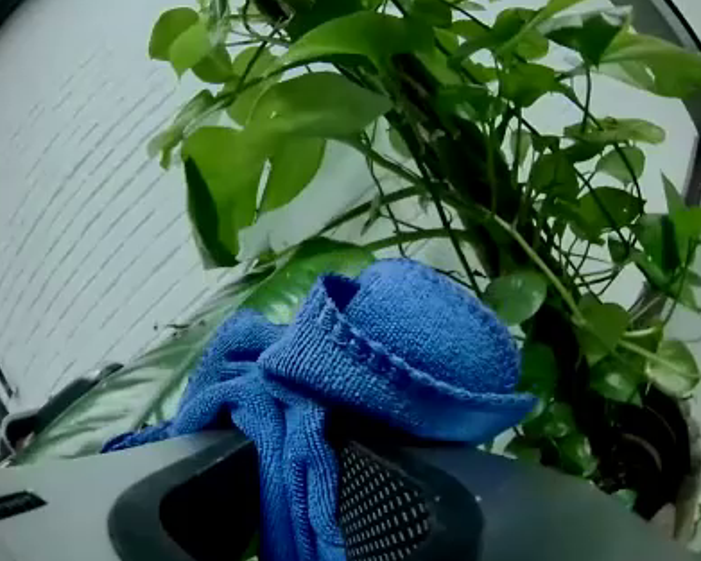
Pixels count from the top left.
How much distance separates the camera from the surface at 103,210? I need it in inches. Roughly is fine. Depth: 23 inches.
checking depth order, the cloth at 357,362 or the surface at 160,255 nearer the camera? The nearer one is the cloth at 357,362.
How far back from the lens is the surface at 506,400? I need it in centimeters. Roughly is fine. 7 centimeters.
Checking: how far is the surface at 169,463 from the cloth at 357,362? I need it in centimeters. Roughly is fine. About 6 centimeters apart.
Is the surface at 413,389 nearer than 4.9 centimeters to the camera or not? no
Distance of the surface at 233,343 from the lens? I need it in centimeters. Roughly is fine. 9 centimeters from the camera.
